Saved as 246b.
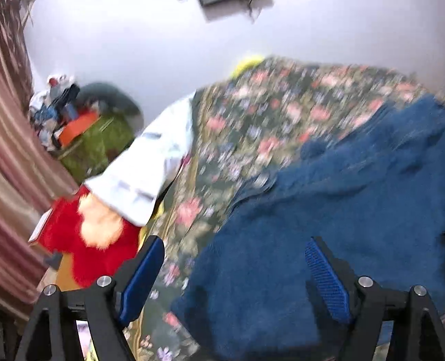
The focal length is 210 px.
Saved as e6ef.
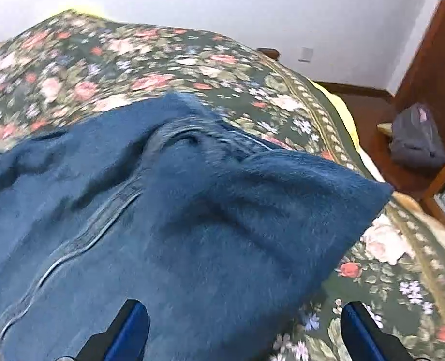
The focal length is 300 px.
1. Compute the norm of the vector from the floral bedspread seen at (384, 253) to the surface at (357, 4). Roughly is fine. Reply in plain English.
approx 1780 mm
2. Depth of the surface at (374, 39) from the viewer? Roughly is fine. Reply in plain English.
The surface at (374, 39) sits about 1675 mm away.
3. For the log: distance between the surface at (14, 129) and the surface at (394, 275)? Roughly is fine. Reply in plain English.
It's about 558 mm.
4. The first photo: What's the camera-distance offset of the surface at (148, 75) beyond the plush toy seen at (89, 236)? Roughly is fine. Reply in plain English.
Roughly 913 mm farther from the camera.
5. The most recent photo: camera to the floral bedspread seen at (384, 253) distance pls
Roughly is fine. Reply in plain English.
Depth: 266 mm.
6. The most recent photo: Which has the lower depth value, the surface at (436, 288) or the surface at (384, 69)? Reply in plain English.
Closer: the surface at (436, 288)
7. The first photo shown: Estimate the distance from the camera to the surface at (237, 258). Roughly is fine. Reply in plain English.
The depth is 215 mm.
